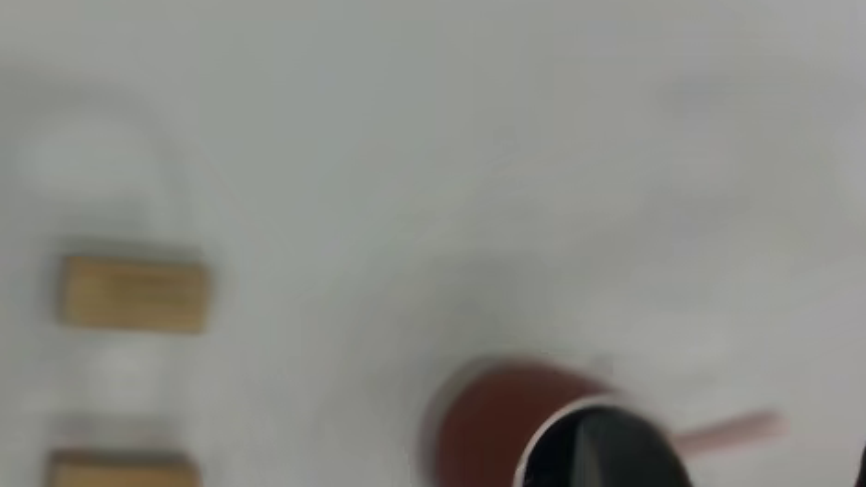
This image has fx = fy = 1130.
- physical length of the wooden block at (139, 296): 6.1cm
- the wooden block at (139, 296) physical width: 2.9cm
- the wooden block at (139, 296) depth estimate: 47.7cm
